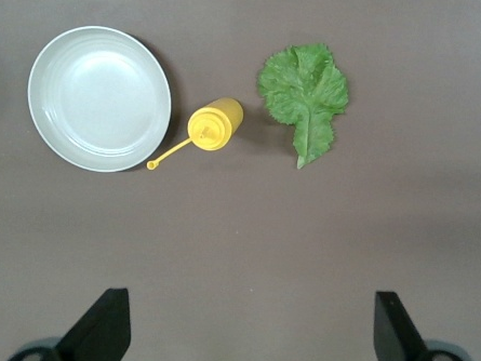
- With x increasing toward the image's left edge, which of the lettuce leaf or the yellow squeeze bottle @ (212, 124) has the larger x?
= the yellow squeeze bottle
- Suppose this photo were printed on window glass so it reads correctly from indoors. Seen from indoors, is the lettuce leaf to the right or left of the yellow squeeze bottle @ (212, 124)?
= right
